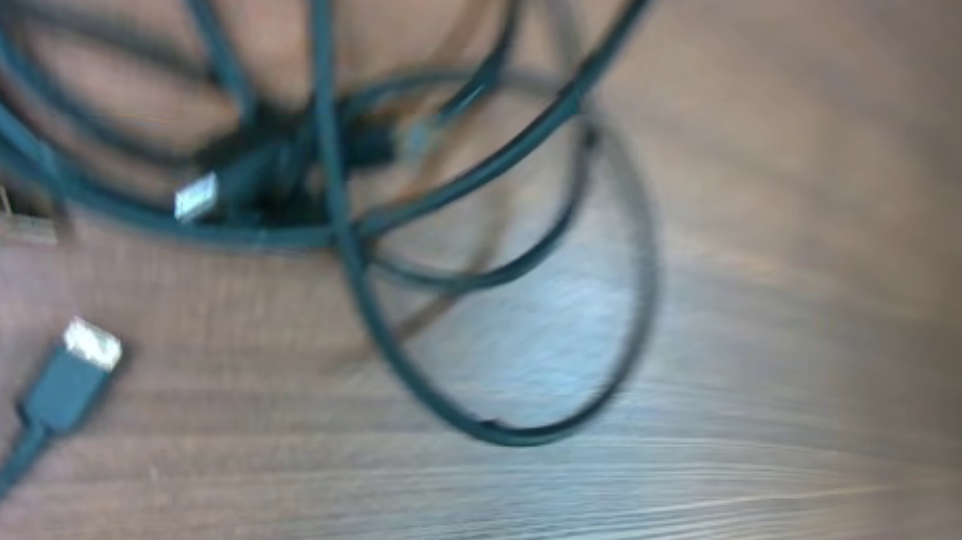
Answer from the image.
Longest side of the small connector at (65, 389) — how long? I'd guess 2.8 cm.
